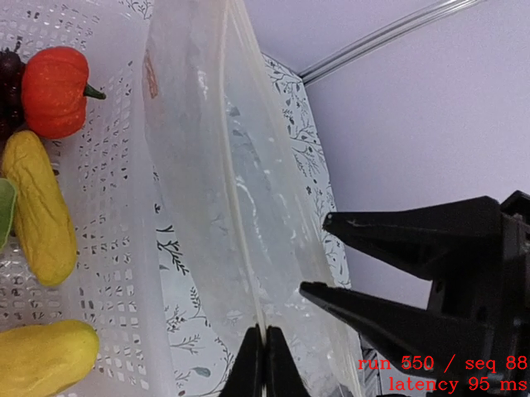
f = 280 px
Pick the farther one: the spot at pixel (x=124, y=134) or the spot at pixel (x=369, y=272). In terms of distance to the camera, between the spot at pixel (x=124, y=134) and the spot at pixel (x=369, y=272) the larger belongs to the spot at pixel (x=369, y=272).
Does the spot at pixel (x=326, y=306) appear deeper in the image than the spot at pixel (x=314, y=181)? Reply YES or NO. NO
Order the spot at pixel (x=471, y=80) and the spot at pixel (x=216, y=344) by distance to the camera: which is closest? For the spot at pixel (x=471, y=80) versus the spot at pixel (x=216, y=344), closer to the camera is the spot at pixel (x=216, y=344).
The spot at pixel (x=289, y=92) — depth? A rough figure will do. Looking through the camera, the spot at pixel (x=289, y=92) is about 0.61 m away.
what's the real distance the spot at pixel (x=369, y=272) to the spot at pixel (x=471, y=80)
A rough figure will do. The distance separating the spot at pixel (x=369, y=272) and the spot at pixel (x=471, y=80) is roughly 0.50 m.
